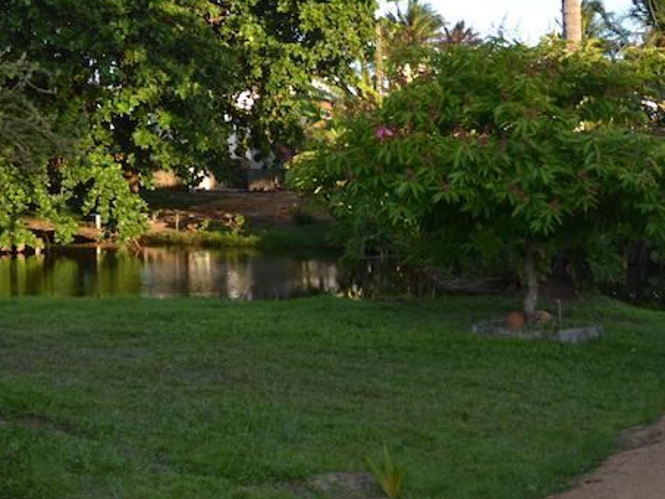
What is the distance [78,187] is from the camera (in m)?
23.4

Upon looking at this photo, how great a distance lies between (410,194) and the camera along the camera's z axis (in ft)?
32.9

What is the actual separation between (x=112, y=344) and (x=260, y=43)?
1481 cm

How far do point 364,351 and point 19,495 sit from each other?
15.9ft

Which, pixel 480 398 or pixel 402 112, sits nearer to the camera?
pixel 480 398

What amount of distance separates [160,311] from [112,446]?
590 centimetres

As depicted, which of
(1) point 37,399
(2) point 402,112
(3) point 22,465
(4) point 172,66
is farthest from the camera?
(4) point 172,66

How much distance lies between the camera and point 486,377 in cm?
872

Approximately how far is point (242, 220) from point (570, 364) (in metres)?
17.4

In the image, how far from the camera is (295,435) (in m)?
6.57

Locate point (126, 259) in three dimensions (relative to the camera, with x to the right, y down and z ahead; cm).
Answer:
(-377, 17, 2229)

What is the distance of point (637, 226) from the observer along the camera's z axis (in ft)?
34.6

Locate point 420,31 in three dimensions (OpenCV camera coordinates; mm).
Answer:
(2450, -6072, 34002)

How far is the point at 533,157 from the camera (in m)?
9.86

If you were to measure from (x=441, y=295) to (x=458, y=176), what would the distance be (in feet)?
17.8

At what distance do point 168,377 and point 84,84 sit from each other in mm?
15025

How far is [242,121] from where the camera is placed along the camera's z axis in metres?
25.2

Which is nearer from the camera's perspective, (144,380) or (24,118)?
(24,118)

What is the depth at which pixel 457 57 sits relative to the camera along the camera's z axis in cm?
1047

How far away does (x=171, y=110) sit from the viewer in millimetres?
22808

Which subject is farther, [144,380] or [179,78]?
[179,78]

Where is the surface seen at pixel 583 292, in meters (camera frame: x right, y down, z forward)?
(3.12, 0.54, 15.23)

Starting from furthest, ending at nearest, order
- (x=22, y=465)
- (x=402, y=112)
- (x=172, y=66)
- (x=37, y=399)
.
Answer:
(x=172, y=66)
(x=402, y=112)
(x=37, y=399)
(x=22, y=465)
